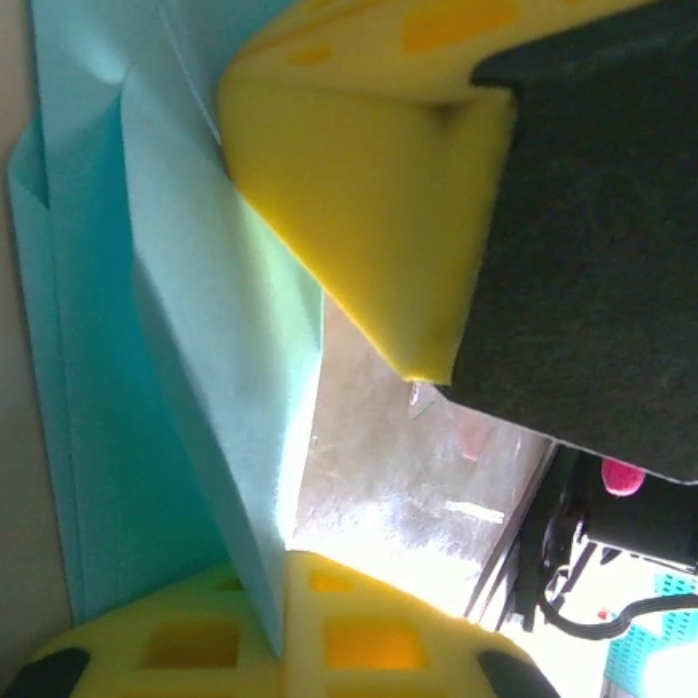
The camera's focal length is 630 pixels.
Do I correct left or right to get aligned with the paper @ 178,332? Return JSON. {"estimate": "left"}
